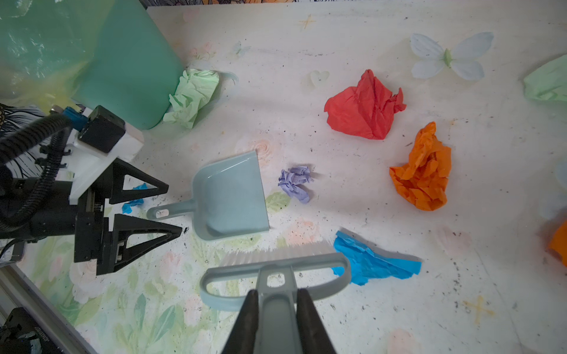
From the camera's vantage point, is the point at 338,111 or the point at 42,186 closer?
the point at 42,186

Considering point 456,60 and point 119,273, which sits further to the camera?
point 119,273

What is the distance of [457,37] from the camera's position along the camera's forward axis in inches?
11.77

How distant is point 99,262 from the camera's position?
21.0 centimetres

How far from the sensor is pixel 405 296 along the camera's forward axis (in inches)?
8.99

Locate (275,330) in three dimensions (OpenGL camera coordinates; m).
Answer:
(-0.001, -0.046, -0.069)

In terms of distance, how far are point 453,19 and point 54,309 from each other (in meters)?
0.827

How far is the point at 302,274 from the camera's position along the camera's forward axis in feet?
0.869

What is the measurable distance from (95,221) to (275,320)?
0.786ft

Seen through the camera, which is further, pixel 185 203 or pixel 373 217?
pixel 185 203

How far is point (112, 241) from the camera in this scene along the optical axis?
0.654 feet

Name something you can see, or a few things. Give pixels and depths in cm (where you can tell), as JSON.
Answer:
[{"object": "table", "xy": [337, 321], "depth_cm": 23.9}, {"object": "brush", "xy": [276, 266]}, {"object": "bin", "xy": [122, 61], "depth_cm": 32.7}]

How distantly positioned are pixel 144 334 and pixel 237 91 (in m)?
0.417

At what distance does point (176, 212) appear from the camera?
0.315m

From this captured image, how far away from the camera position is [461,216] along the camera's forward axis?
235mm

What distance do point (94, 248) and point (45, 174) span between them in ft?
0.264

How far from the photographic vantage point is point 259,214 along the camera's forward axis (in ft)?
1.005

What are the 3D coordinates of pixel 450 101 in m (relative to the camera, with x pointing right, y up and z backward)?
(0.240, 0.112, -0.275)
